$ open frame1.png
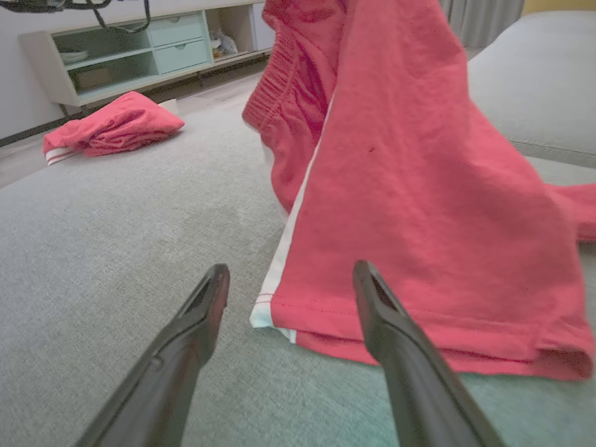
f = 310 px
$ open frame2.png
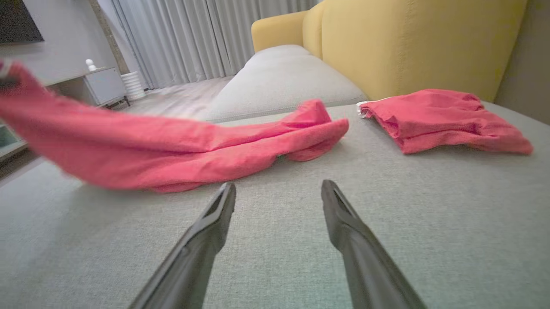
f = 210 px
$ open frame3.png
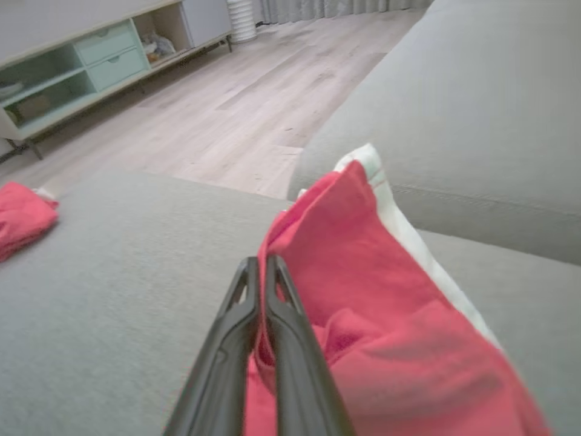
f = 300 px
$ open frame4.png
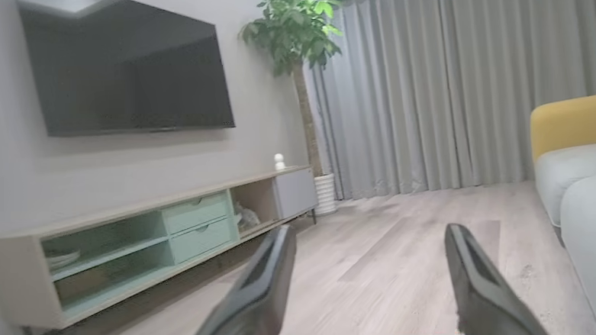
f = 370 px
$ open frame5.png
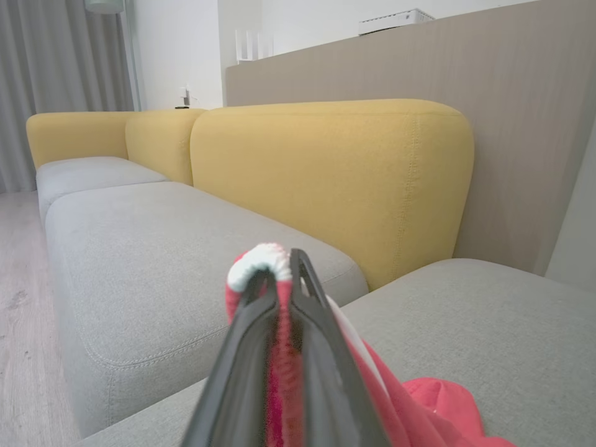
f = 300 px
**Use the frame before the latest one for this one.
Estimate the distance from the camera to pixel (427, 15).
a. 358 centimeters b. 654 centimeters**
a. 358 centimeters

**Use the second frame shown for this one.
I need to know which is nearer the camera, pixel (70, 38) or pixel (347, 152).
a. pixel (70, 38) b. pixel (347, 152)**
b. pixel (347, 152)

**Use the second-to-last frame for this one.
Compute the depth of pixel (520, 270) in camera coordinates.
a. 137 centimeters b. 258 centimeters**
a. 137 centimeters

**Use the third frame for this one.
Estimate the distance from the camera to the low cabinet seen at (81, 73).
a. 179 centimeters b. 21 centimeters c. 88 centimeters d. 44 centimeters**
a. 179 centimeters

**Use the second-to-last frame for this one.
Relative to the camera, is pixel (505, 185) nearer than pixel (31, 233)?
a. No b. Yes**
a. No

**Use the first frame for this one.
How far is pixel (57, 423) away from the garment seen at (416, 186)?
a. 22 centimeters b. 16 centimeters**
a. 22 centimeters

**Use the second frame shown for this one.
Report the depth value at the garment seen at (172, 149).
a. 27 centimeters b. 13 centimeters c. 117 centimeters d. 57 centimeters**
a. 27 centimeters

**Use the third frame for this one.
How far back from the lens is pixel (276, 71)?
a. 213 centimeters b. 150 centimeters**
a. 213 centimeters

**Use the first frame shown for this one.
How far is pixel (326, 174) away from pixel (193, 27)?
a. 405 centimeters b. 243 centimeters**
b. 243 centimeters

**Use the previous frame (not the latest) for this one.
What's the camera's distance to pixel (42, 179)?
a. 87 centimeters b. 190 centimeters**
b. 190 centimeters

